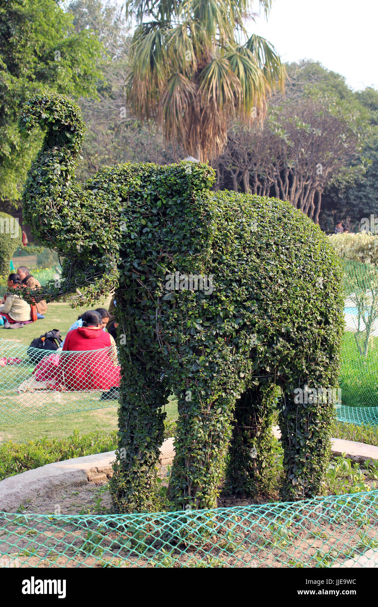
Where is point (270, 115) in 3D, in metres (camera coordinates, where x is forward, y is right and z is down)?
(21.73, 3.47, -8.00)

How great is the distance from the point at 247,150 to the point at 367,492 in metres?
21.1

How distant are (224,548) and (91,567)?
0.86m

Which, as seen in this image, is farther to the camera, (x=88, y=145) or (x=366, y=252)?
(x=88, y=145)

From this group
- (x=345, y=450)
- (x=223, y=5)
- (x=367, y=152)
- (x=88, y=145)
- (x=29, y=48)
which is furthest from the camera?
(x=367, y=152)

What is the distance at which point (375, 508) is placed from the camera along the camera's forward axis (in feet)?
11.9

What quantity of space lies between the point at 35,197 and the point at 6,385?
5.01 metres

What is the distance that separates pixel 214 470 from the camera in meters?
3.50

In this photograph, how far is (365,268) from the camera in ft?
25.2

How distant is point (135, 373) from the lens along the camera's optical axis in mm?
3740

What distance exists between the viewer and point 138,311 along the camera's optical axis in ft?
11.7

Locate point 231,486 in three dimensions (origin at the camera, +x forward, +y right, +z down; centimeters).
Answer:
(456, 38, 164)

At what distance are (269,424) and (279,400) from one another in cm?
38

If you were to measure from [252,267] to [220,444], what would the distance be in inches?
49.1

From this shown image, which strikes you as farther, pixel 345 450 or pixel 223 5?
pixel 223 5

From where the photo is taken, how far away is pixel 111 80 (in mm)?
25297

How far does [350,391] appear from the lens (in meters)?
7.59

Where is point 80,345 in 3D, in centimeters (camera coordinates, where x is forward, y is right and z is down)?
(763, -162, 62)

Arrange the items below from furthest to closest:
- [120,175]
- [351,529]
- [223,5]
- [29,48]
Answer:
1. [29,48]
2. [223,5]
3. [351,529]
4. [120,175]

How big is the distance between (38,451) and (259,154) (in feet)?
65.7

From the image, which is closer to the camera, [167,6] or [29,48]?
[167,6]

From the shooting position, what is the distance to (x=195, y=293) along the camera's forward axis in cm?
342

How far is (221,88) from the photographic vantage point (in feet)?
34.4
